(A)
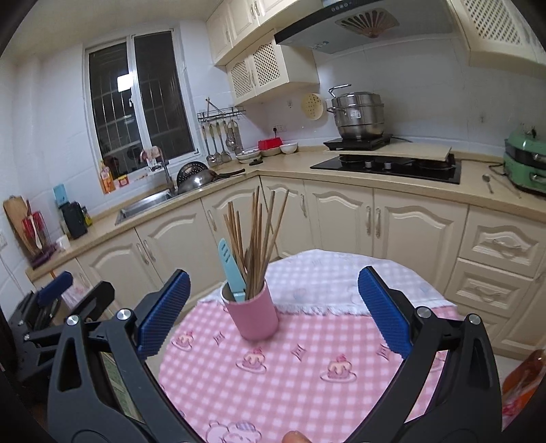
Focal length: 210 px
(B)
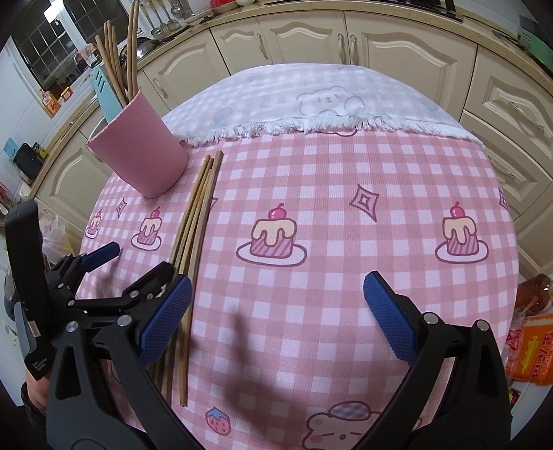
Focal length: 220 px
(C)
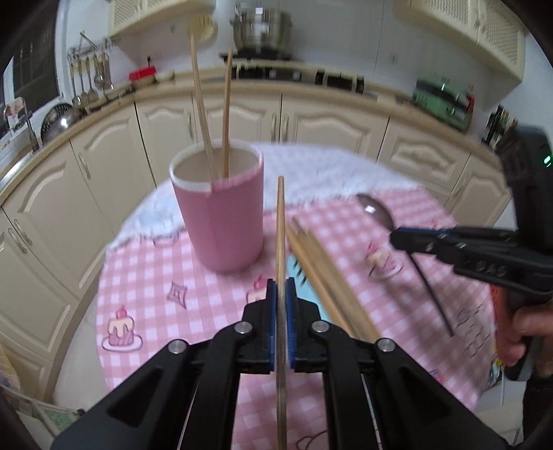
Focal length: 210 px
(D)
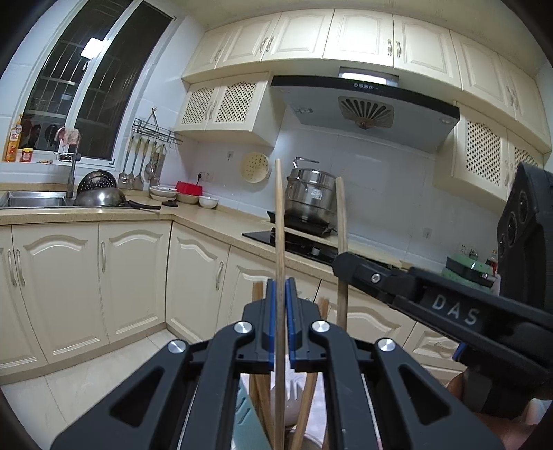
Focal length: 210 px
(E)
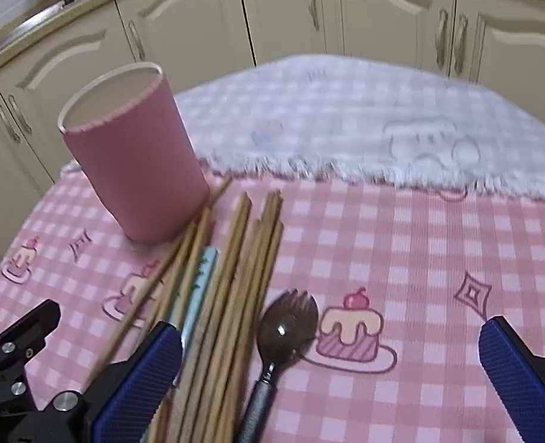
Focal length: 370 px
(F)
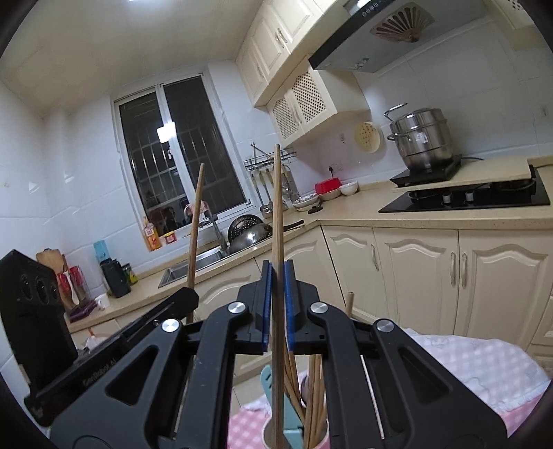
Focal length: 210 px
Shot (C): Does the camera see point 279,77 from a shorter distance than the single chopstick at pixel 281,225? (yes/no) no
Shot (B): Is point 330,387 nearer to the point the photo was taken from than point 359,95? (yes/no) yes
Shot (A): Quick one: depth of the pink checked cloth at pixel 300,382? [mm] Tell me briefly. Maybe 241mm.
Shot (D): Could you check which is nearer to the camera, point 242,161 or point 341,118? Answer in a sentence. I'd say point 341,118.
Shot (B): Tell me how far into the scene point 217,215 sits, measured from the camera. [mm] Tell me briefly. About 191mm from the camera.
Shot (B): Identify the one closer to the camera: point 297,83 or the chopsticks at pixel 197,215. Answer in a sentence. The chopsticks at pixel 197,215 are nearer the lens.
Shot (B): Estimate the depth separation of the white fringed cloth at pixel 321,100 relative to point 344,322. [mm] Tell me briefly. Around 97mm deeper.
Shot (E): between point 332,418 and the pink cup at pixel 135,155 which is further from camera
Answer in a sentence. The pink cup at pixel 135,155 sits farther back.
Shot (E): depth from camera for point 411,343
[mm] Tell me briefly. Maybe 184mm.
